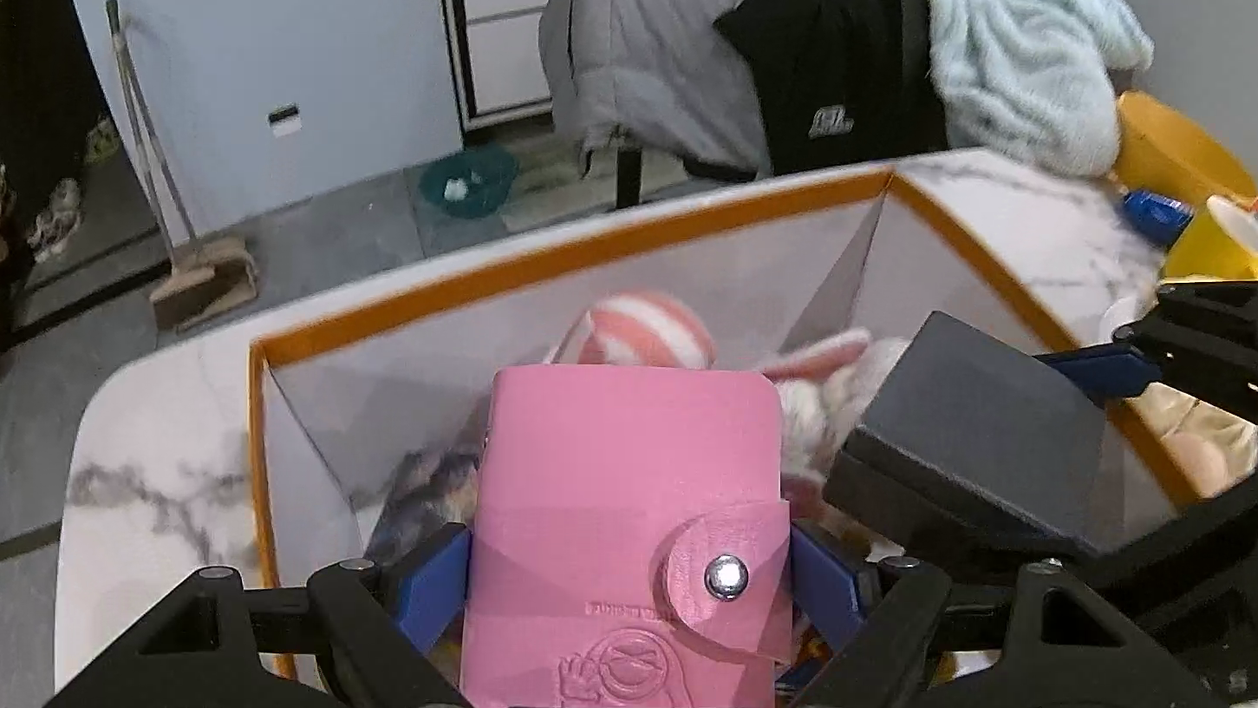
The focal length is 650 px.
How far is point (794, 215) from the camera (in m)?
0.282
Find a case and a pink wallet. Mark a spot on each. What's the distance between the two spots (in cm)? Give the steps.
Case: at (980, 440), depth ≈ 15.4 cm
Pink wallet: at (629, 492), depth ≈ 13.5 cm
Offset in the image plane ≈ 9.4 cm
Depth offset = 15.4 − 13.5 = 1.9 cm
Straight-line distance = √(offset in the image plane² + depth offset²) = √(9.4² + 1.9²) = 9.6 cm
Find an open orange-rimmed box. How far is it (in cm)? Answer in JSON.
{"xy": [957, 236], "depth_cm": 26.2}
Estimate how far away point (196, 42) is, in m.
1.147
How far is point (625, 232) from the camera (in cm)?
25.0
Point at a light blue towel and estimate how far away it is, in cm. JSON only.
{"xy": [1024, 58], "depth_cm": 50.4}
